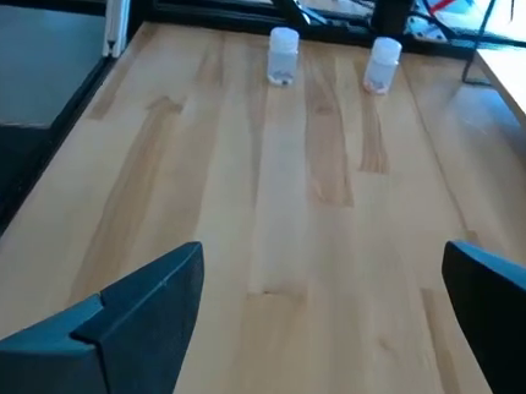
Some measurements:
* **offset from gripper axis to the white cap at <283, 39>:** left by 2.9 centimetres and up by 6.5 centimetres
* **end-effector offset to the white bottle at <387, 49>:** right by 9.2 centimetres, up by 5.5 centimetres and forward by 40.6 centimetres
* **forward gap from the jaw tips along the gripper's pointing direction to the white cap at <283, 39>:** 39.2 centimetres
